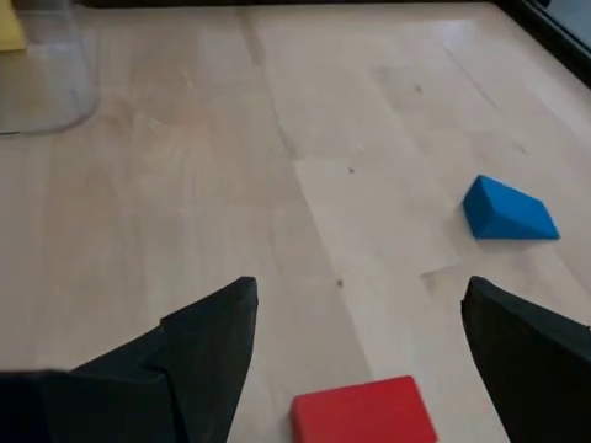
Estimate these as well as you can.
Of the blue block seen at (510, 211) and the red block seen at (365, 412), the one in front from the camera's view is the red block.
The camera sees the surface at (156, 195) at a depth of 0.240 m.
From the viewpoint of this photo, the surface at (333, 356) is 0.187 m away.
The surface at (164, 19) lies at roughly 0.361 m from the camera.
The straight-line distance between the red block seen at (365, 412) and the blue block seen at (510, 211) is 0.143 m.
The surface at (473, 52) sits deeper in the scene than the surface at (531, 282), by 0.154 m.
